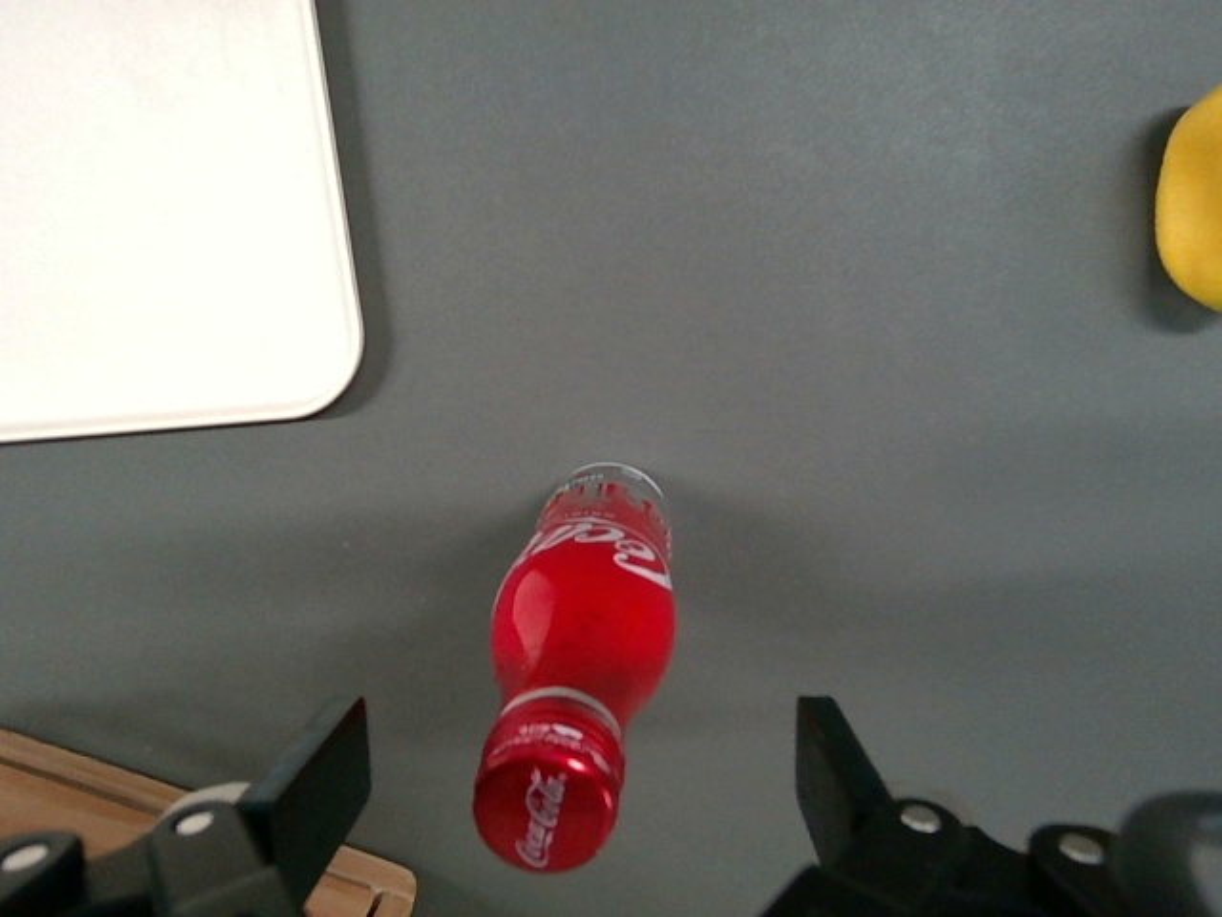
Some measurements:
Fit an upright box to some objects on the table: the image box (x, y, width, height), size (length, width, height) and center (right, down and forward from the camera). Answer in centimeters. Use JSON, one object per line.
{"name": "red Coca-Cola bottle", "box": [474, 462, 202, 409], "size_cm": [4.7, 4.0, 18.3], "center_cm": [-0.6, 3.8, 22.1]}

